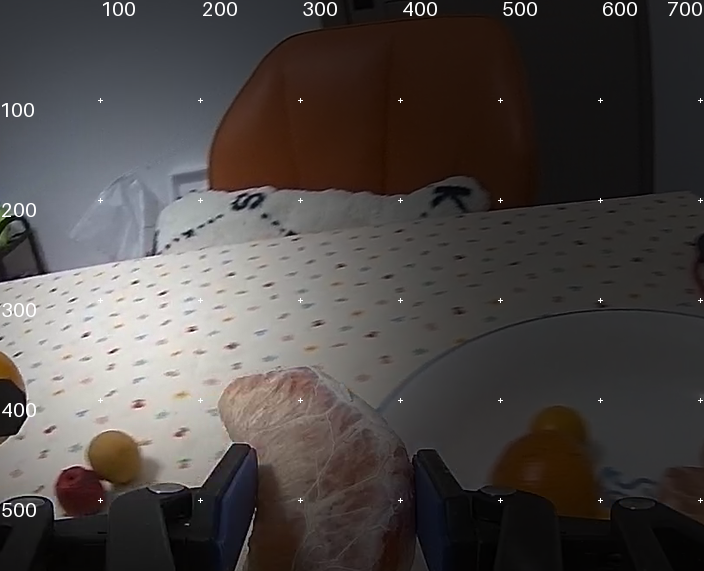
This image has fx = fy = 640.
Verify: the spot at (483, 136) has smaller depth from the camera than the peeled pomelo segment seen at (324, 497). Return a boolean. false
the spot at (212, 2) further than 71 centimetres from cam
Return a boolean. true
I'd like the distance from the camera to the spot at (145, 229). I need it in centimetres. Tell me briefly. Around 161.7 centimetres.
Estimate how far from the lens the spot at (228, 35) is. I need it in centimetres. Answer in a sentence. The camera is 162.1 centimetres from the spot at (228, 35).
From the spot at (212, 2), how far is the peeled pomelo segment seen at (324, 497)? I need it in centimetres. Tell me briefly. About 170.2 centimetres.
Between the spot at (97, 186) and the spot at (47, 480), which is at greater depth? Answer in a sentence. The more distant is the spot at (97, 186).
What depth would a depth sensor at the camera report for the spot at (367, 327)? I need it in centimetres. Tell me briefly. 39.1 centimetres.
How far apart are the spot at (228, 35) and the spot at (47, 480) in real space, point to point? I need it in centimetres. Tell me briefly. roughly 154.4 centimetres
